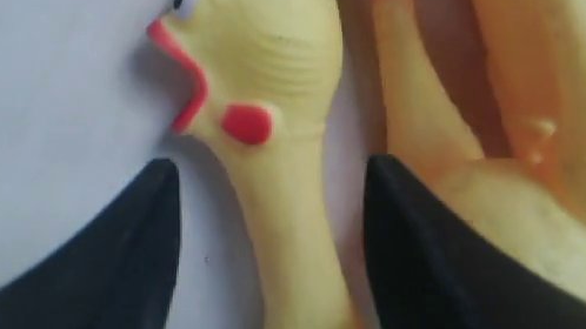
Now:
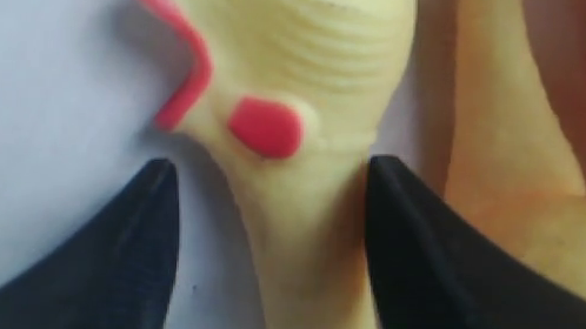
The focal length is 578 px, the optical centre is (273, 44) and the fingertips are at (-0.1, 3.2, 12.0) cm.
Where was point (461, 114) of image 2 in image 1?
[388, 107]
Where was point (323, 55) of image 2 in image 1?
[281, 72]
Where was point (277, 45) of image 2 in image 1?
[249, 67]
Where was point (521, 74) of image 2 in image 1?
[425, 77]
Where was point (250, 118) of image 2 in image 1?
[235, 118]
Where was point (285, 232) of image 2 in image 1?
[268, 200]
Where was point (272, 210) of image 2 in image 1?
[257, 184]
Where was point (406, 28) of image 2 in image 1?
[336, 50]
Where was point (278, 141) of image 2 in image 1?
[256, 133]
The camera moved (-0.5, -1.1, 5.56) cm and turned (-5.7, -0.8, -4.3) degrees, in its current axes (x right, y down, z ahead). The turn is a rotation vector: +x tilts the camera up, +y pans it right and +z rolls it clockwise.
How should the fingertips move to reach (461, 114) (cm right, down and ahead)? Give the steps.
Same point in image 1: (388, 107)
Lens distortion: small
With the camera's turn undone = (388, 107) rotated by (5.7, 0.8, 4.3) degrees = (393, 58)
Parallax in x = 393 − 461 = -68 px
Pixels from centre = 393 − 273 = 120 px
Depth = (focal length × move right − pixels from centre × move ahead) ÷ parallax = (578 × (-0.5) − 120 × 5.56) ÷ (-68) = (-289 − 667.2) ÷ (-68) = -956.2 ÷ (-68) = 14.1 cm
Right of the camera = (x − centre x) × depth ÷ focal length = (461 − 273) × 14.1 ÷ 578 = 4.6 cm
Down from the camera = (y − centre y) × depth ÷ focal length = (114 − 44) × 14.1 ÷ 578 = 1.7 cm
From the fingertips = (right, down, depth) − fingertips = (4.6, 1.7, 14.1) − (-0.1, 3.2, 12.0) = (4.7, -1.5, 2.1) cm
Between the fingers? no
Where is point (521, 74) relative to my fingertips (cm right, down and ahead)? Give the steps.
Same point in image 1: (425, 77)
Lens distortion: small
With the camera's turn undone = (425, 77) rotated by (5.7, 0.8, 4.3) degrees = (433, 31)
Parallax in x = 433 − 521 = -88 px
Pixels from centre = 433 − 273 = 160 px
Depth = (focal length × move right − pixels from centre × move ahead) ÷ parallax = (578 × (-0.5) − 160 × 5.56) ÷ (-88) = (-289 − 889.6) ÷ (-88) = -1178.6 ÷ (-88) = 13.4 cm
Right of the camera = (x − centre x) × depth ÷ focal length = (521 − 273) × 13.4 ÷ 578 = 5.7 cm
Down from the camera = (y − centre y) × depth ÷ focal length = (74 − 44) × 13.4 ÷ 578 = 0.7 cm
From the fingertips = (right, down, depth) − fingertips = (5.7, 0.7, 13.4) − (-0.1, 3.2, 12.0) = (5.8, -2.5, 1.4) cm
Between the fingers? no
